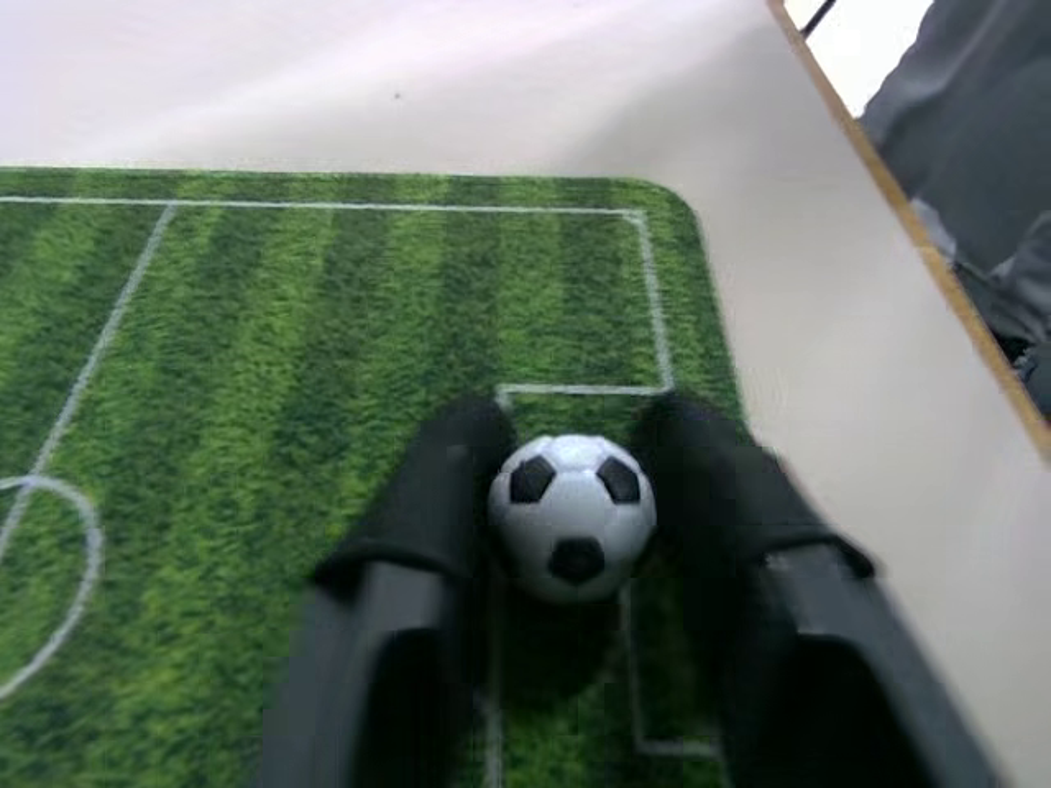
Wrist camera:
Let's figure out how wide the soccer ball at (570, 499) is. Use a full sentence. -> The width of the soccer ball at (570, 499) is 2.0 centimetres.
